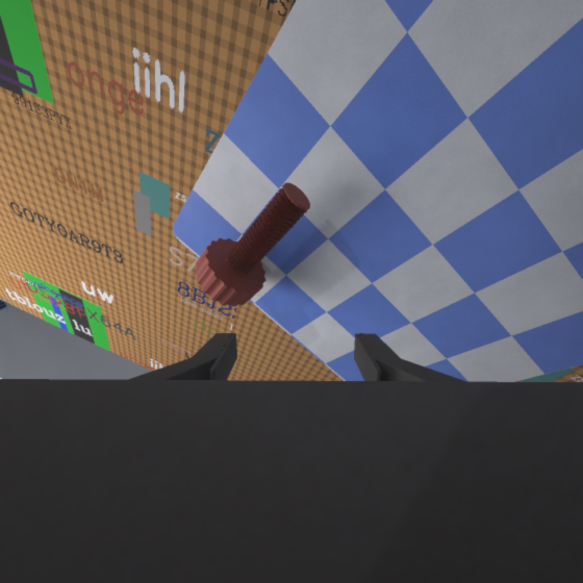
the bolt @ [253, 246] camera depth (cm) ... 16
the point at [387, 230] camera range (cm) ... 16
the point at [53, 29] observed depth (cm) ... 15
the point at [466, 288] depth estimate (cm) ... 17
measured depth of the point at [113, 64] (cm) ... 15
the point at [290, 370] vs the point at [186, 163] closest ... point at [186, 163]
sensor-to-point at [14, 165] distance (cm) ... 22
